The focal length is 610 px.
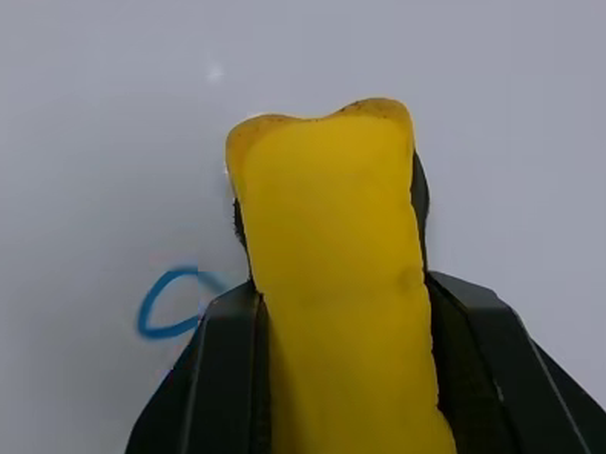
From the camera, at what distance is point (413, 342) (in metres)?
0.08

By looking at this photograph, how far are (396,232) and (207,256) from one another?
0.04m

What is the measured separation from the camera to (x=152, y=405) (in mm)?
68

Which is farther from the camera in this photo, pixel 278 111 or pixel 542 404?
pixel 278 111

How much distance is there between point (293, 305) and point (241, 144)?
2.9cm

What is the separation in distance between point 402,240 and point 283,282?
1.9cm

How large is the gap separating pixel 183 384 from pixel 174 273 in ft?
0.16

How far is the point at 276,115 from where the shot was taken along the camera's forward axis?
103 millimetres

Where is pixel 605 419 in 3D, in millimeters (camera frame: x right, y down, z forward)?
(33, 21, 66)

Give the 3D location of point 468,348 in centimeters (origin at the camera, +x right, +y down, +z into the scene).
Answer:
(2.1, 1.5, 7.6)

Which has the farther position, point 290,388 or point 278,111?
point 278,111

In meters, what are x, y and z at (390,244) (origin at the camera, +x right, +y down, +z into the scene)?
(0.013, 0.003, 0.089)

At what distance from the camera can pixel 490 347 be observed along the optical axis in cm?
7.3

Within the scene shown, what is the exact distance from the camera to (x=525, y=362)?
0.07 m

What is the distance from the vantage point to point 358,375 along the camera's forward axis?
0.270ft

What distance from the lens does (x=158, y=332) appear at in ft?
0.37

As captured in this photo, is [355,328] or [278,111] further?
[278,111]

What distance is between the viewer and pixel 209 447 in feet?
0.20

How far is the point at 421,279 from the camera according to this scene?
0.294ft

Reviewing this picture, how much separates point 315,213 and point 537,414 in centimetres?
4.1
